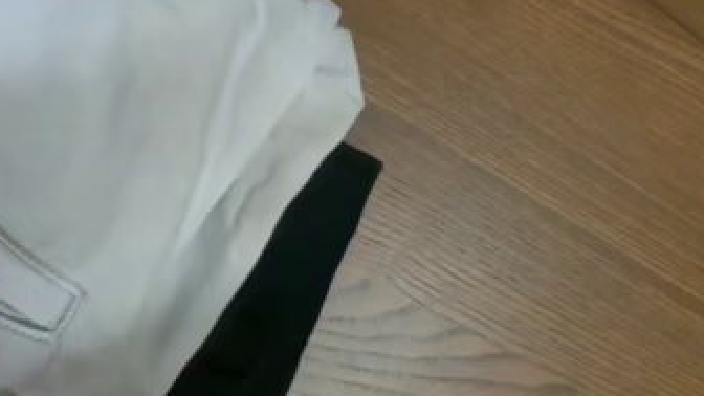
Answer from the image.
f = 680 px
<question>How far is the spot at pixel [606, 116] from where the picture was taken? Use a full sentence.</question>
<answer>The range from the camera to the spot at pixel [606, 116] is 42.6 centimetres.</answer>
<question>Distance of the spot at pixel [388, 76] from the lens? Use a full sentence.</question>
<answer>The spot at pixel [388, 76] lies at roughly 39.3 centimetres from the camera.</answer>
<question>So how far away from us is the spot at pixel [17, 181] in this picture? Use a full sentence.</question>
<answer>The spot at pixel [17, 181] appears at a camera distance of 22.0 centimetres.</answer>
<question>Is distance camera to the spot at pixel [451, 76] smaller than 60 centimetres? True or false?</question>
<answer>true</answer>
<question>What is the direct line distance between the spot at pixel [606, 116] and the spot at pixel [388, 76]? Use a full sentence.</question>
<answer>From the spot at pixel [606, 116] to the spot at pixel [388, 76] it is 14.7 centimetres.</answer>
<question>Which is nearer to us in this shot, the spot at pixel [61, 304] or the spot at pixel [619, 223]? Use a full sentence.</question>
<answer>From the camera's viewpoint, the closer of the spot at pixel [61, 304] and the spot at pixel [619, 223] is the spot at pixel [61, 304].</answer>
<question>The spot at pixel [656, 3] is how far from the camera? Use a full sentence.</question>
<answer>The spot at pixel [656, 3] has a depth from the camera of 44.4 centimetres.</answer>
